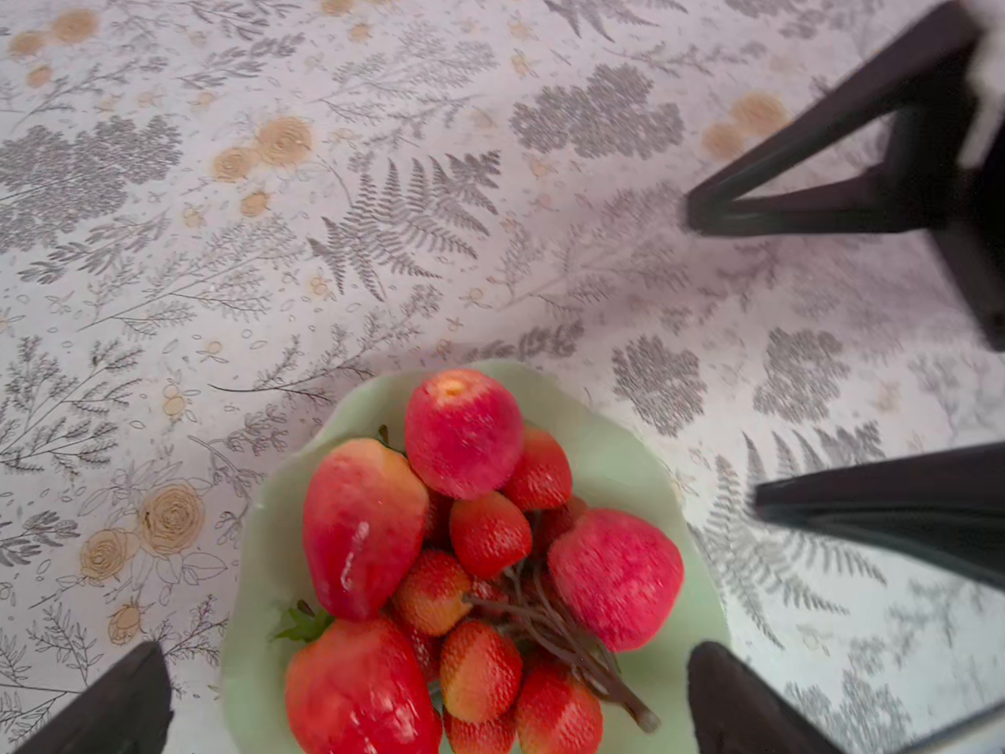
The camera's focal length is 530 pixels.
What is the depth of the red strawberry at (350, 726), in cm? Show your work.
Physical size ~ 5.1 cm
Endpoints: (300, 745), (429, 697)
Size in pixels = sqrt((429 - 300)**2 + (745 - 697)**2) = 138 px
Distance from the camera = focal length * physical size / size in pixels = 530 * 5.1 / 138 = 19.6 cm
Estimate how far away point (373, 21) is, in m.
0.439
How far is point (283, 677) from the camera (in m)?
0.233
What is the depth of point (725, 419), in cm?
32.6
